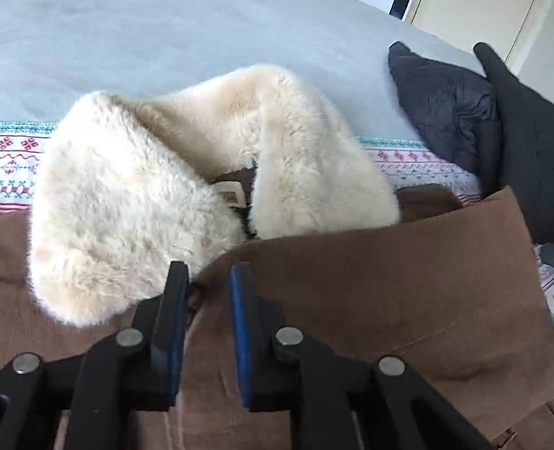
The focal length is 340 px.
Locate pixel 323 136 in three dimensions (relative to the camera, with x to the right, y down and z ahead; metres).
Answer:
(0.035, -0.062, 0.236)

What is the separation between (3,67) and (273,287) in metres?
0.438

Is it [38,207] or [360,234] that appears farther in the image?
[360,234]

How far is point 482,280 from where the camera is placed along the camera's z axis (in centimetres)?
25.6

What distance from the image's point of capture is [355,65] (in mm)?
544

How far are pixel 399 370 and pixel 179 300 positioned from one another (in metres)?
0.064

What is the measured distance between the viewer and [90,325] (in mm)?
151

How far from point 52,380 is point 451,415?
91 mm

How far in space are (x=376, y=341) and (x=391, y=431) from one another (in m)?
0.155

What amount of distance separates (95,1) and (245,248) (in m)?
0.610

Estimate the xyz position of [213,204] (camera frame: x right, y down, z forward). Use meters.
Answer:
(-0.037, -0.012, 0.192)

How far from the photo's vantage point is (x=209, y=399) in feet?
0.525

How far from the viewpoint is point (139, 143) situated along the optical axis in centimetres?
19.4

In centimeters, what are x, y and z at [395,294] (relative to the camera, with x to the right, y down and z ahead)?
(8.4, 4.9, 22.2)

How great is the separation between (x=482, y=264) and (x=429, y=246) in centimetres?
7.0

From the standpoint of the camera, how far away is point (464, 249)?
0.264 metres

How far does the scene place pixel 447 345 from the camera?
219mm

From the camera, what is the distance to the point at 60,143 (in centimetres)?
19.0

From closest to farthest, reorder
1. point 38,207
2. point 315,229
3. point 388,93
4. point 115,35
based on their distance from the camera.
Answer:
point 38,207, point 315,229, point 115,35, point 388,93

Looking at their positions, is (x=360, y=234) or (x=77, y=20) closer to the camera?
(x=360, y=234)

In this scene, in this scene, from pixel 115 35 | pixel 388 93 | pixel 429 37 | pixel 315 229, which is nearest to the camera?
pixel 315 229

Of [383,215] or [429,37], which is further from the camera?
[429,37]

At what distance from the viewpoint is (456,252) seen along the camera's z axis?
0.260 m
